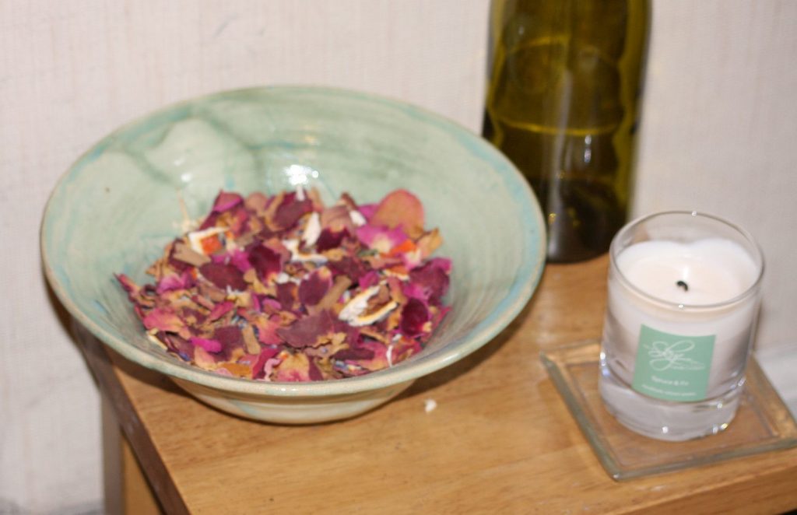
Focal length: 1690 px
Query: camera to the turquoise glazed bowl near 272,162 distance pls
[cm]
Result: Depth: 91.8 centimetres.
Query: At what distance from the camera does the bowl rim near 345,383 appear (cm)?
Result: Looks like 75.9 centimetres.
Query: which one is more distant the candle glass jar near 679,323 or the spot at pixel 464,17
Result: The spot at pixel 464,17 is further.
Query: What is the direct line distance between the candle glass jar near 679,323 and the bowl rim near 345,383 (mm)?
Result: It comes to 165 millimetres.
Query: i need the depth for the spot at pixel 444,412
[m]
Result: Roughly 0.873 metres.
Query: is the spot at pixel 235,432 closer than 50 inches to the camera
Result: Yes.
